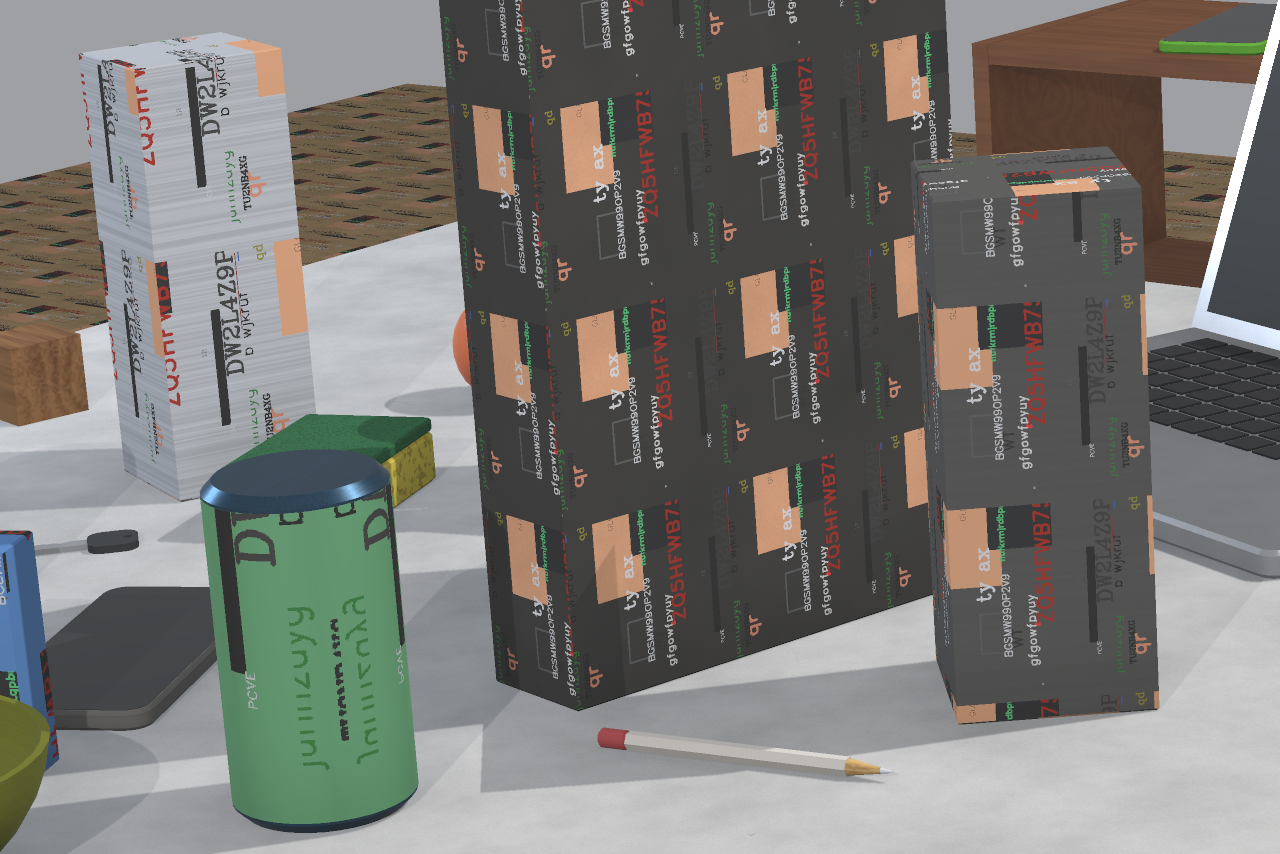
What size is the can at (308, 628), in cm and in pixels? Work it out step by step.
Actual size ~ 13.3 cm
Opposite edges: (291, 451), (329, 831)
Size in the image = sqrt((329 - 291)**2 + (831 - 451)**2) = 382 px
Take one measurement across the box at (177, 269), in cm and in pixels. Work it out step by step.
Actual size ~ 9.6 cm
Opposite edges: (103, 277), (300, 256)
Size in the image = sqrt((300 - 103)**2 + (277 - 256)**2) = 198 px
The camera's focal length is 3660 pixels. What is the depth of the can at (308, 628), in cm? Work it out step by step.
Depth = focal length * actual size / size in the image = 3660 * 13.3 / 382 = 127.4 cm
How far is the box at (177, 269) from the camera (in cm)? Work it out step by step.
Depth = focal length * actual size / size in the image = 3660 * 9.6 / 198 = 177.5 cm
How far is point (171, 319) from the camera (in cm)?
166.7
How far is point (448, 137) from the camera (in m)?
7.23
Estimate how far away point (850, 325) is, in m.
1.43
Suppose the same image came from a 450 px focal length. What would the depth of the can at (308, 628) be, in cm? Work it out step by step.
Depth = focal length * actual size / size in the image = 450 * 13.3 / 382 = 15.7 cm
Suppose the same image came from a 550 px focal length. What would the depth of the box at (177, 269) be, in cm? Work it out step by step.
Depth = focal length * actual size / size in the image = 550 * 9.6 / 198 = 26.7 cm
